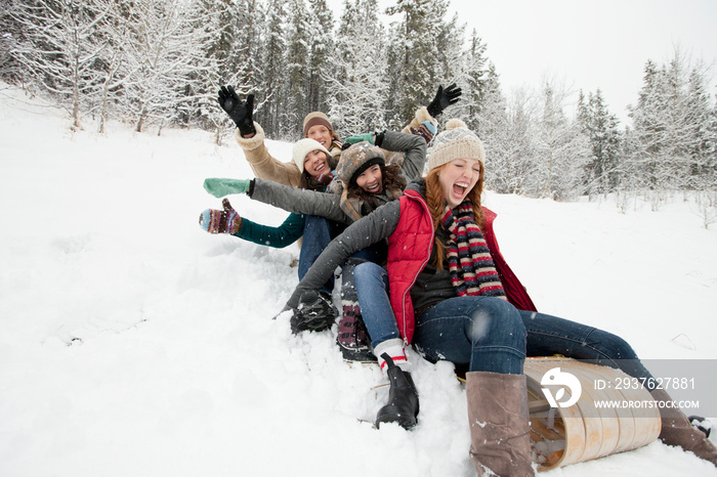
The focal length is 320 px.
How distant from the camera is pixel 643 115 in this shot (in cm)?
1627

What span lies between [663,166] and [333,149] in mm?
17266

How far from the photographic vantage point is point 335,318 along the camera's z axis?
2.14 meters

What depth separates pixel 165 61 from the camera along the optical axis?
8688 mm

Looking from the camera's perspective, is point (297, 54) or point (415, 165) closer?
point (415, 165)

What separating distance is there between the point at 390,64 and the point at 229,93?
70.5 feet

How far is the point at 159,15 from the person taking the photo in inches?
334

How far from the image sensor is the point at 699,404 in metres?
1.76

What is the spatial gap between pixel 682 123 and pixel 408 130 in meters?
17.2

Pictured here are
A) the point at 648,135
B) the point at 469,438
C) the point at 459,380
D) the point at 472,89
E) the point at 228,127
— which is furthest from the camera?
the point at 472,89

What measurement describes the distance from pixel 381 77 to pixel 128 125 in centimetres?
1338

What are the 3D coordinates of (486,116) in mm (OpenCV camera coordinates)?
(8242, -7911, 20359)

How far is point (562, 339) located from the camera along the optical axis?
1.76 meters

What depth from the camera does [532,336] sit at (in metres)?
1.83

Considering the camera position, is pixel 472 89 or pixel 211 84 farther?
pixel 472 89

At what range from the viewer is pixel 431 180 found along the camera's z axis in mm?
2049

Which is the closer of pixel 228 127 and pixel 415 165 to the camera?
pixel 415 165

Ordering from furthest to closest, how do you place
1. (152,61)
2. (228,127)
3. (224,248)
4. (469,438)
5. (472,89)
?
(472,89)
(228,127)
(152,61)
(224,248)
(469,438)

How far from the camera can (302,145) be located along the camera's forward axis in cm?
311

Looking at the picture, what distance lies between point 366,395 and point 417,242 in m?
0.87

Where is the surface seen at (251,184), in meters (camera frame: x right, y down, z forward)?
(-0.80, -0.40, 2.35)

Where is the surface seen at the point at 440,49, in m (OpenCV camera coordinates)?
(5.19, -11.89, 19.81)

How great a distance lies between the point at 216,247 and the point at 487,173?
63.3 feet
